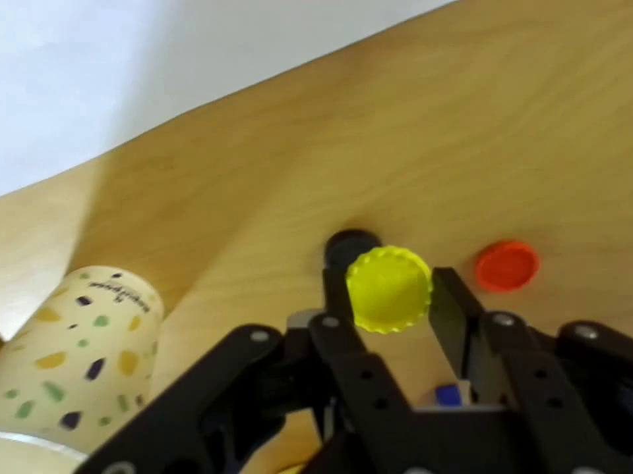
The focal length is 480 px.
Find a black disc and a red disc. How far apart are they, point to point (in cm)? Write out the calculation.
Black disc: at (347, 247), depth ≈ 23.9 cm
Red disc: at (507, 266), depth ≈ 24.7 cm
Offset across the image ≈ 8.3 cm
Depth offset = 24.7 - 23.9 = 0.8 cm
Straight-line distance = √(offset across the image² + depth offset²) = √(8.3² + 0.8²) = 8.3 cm
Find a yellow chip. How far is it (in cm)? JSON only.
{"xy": [389, 289], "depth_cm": 16.6}
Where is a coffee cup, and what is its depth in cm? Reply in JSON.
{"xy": [70, 355], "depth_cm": 21.2}
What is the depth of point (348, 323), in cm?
12.7
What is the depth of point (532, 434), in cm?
8.0
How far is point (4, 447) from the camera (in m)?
0.208
